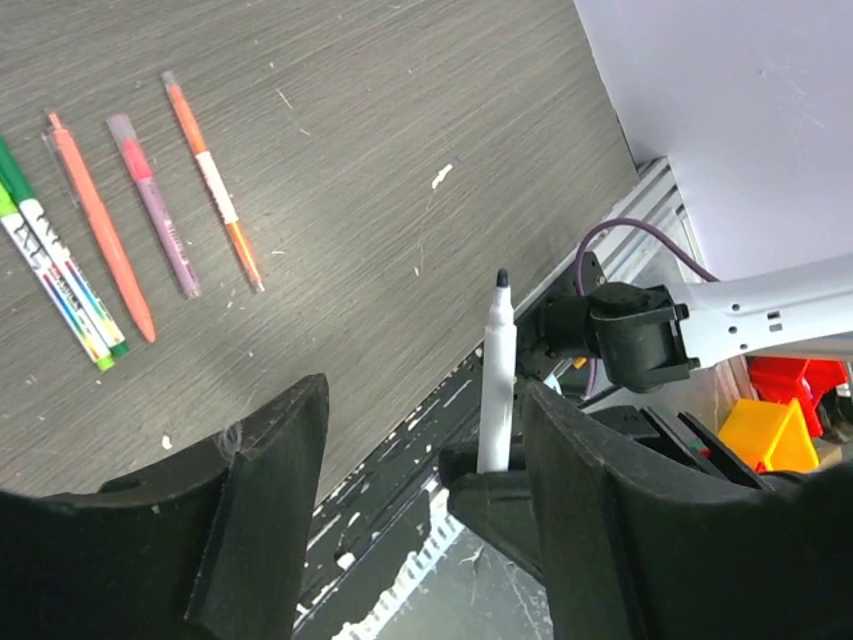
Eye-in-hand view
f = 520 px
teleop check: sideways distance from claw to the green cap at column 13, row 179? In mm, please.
Just about 228 millimeters to the left.

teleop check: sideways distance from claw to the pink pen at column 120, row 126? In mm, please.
Just about 187 millimeters to the left.

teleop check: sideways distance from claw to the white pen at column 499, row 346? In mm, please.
Just about 22 millimeters to the right.

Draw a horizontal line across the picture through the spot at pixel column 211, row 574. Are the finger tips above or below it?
In the picture, the finger tips are above the spot at pixel column 211, row 574.

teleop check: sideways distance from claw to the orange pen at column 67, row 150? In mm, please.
Just about 209 millimeters to the left.

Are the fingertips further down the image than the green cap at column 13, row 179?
Yes.

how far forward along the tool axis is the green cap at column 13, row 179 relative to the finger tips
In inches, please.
Looks like 6.3 inches.

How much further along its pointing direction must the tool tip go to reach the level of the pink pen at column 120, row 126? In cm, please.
21.2 centimeters.

